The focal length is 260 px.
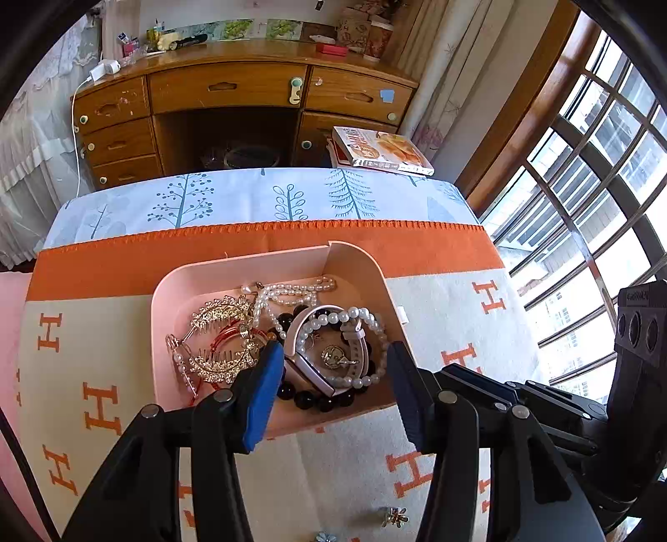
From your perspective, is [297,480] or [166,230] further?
[166,230]

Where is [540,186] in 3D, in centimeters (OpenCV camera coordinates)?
(56.7, -26.3, 48.7)

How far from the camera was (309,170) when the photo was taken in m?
0.326

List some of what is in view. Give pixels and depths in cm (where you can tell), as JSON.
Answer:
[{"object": "pink tray", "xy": [267, 267], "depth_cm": 20.4}, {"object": "white watch band", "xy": [300, 362]}]

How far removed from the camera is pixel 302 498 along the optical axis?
14.4 cm

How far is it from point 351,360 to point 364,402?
36 mm

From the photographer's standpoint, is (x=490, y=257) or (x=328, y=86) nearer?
(x=490, y=257)

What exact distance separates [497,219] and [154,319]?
3.367 feet

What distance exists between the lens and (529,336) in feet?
0.876

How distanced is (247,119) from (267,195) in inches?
34.19

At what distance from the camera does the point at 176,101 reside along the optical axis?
1.726ft

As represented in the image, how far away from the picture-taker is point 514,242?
3.994 ft

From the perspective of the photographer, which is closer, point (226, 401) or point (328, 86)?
point (226, 401)

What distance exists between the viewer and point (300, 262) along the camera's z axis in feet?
0.697

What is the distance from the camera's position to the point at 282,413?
17.4 cm

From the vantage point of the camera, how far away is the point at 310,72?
551mm

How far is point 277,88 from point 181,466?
2.758ft

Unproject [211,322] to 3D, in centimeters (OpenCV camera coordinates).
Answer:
(-9.8, 3.2, 19.1)
